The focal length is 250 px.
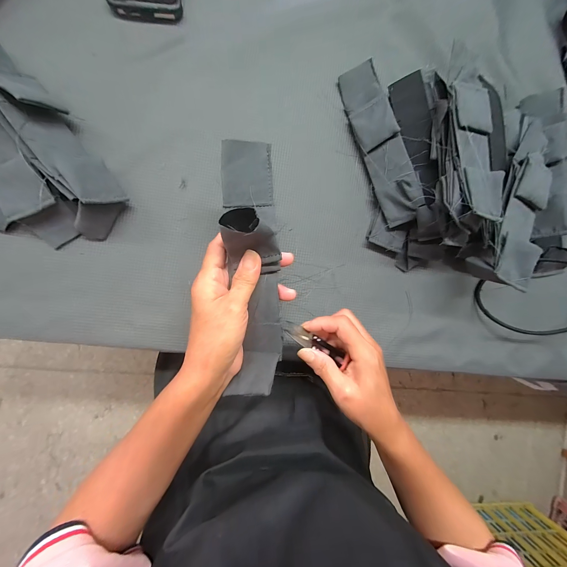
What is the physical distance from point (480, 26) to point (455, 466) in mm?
1763

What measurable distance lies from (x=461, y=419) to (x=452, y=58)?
63.48 inches

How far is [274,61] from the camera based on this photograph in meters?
0.315

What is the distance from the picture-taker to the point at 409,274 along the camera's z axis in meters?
0.337

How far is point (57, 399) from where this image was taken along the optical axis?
1.092 m

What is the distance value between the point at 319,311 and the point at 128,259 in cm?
23.6

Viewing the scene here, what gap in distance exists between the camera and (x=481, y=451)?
135.5 centimetres

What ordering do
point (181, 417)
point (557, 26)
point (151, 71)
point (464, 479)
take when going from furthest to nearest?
point (464, 479), point (557, 26), point (151, 71), point (181, 417)

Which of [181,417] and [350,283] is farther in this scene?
[350,283]

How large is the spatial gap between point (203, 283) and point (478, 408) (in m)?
1.709

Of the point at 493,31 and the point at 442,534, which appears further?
the point at 493,31

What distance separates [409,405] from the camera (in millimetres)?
1277

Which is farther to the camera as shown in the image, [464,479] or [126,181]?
[464,479]

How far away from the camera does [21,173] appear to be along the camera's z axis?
0.241m

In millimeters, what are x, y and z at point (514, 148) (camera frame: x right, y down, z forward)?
(275, -161, 296)

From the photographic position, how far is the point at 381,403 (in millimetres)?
218

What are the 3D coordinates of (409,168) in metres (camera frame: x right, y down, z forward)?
(0.150, -0.137, 0.297)

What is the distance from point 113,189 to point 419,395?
1.504 meters

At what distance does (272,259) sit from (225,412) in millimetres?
225

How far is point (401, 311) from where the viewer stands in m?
0.343

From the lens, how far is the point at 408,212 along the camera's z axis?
30.0 centimetres

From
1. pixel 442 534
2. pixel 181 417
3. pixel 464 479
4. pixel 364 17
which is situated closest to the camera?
pixel 181 417

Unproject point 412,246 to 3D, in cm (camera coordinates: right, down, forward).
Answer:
(16.5, -4.8, 32.0)
